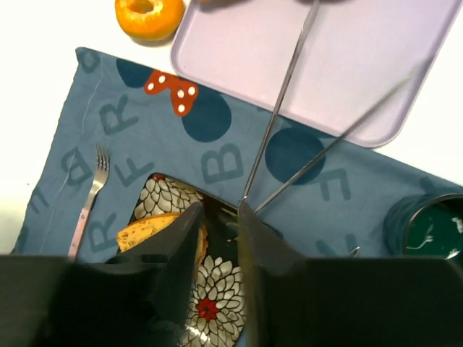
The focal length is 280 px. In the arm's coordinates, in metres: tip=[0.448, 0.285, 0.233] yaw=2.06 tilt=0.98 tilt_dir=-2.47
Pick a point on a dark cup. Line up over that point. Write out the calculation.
Dark cup: at (423, 224)
Spot straight below the gripper: (272, 202)
Gap right in the picture ~ 0.164 m
Gap up in the picture ~ -0.023 m
Picture right, in the arm's axes = (cos(yaw), sin(yaw)) = (cos(2.06), sin(2.06)) = (-0.470, 0.883)
Picture up, in the arm's axes = (-sin(yaw), cos(yaw)) = (-0.883, -0.470)
Move = gap right * picture right + gap up * picture up = 0.164 * (-0.470, 0.883) + (-0.023) * (-0.883, -0.470) = (-0.057, 0.156) m
New position = tip + move = (0.448, 0.285) + (-0.057, 0.156) = (0.391, 0.441) m
Length of the move = sqrt((-0.057)**2 + 0.156**2) = 0.166 m
Lined up already (within 0.02 m)? 0.166 >= 0.02, so no
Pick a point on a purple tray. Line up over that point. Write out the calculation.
Purple tray: at (234, 48)
Spot straight below the gripper: (272, 202)
Gap right in the picture ~ -0.048 m
Gap up in the picture ~ 0.200 m
Picture right, in the arm's axes = (cos(yaw), sin(yaw)) = (cos(2.06), sin(2.06)) = (-0.470, 0.883)
Picture up, in the arm's axes = (-sin(yaw), cos(yaw)) = (-0.883, -0.470)
Move = gap right * picture right + gap up * picture up = -0.048 * (-0.470, 0.883) + 0.200 * (-0.883, -0.470) = (-0.154, -0.136) m
New position = tip + move = (0.448, 0.285) + (-0.154, -0.136) = (0.294, 0.149) m
Length of the move = sqrt((-0.154)**2 + (-0.136)**2) = 0.205 m
Lined up already (within 0.02 m)? 0.205 >= 0.02, so no
